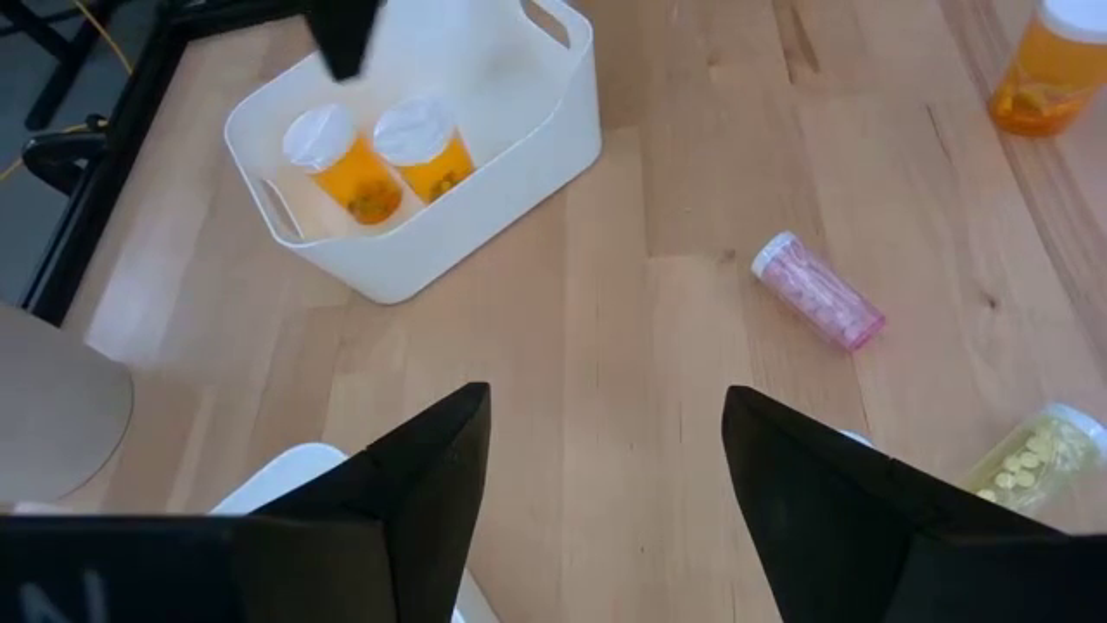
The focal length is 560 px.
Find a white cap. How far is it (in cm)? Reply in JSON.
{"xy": [320, 135], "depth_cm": 32.2}
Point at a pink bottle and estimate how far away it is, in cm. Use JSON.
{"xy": [789, 269], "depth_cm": 27.1}
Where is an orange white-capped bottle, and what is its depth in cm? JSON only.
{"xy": [1055, 77], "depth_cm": 26.3}
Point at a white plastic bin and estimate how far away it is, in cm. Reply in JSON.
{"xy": [462, 51], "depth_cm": 40.2}
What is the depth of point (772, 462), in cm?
8.6
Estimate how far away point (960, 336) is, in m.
0.258
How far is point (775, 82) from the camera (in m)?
0.349
